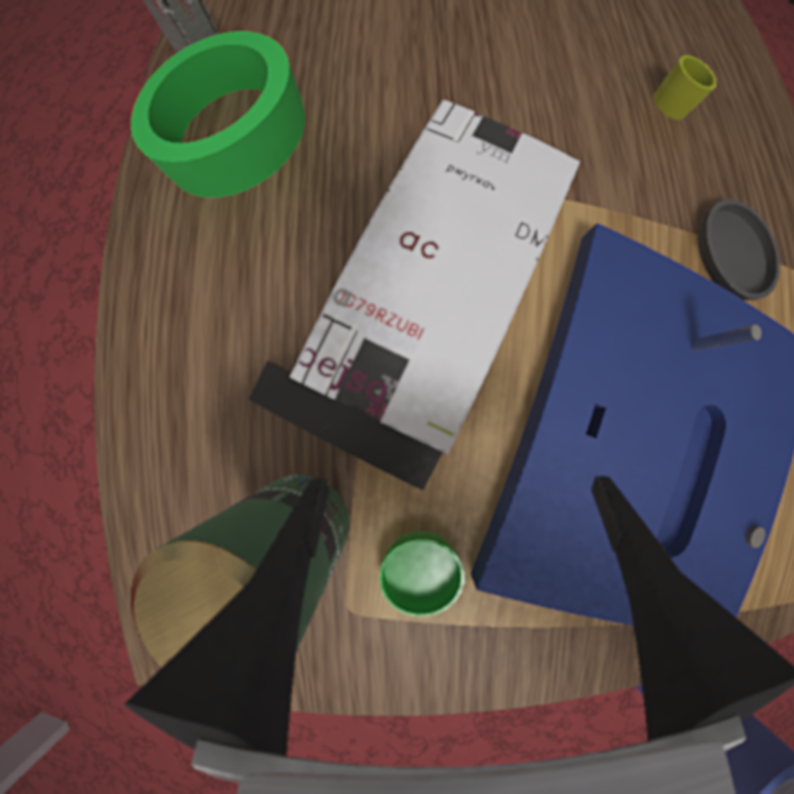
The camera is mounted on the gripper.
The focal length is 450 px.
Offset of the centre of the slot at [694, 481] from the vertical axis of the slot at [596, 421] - 74mm
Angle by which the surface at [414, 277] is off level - 0 deg
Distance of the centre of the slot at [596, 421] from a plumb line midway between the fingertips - 82mm
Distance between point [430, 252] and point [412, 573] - 182mm
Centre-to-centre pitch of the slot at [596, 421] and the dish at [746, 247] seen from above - 170mm
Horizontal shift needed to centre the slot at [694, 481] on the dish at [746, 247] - 160mm
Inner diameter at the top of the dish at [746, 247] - 64mm
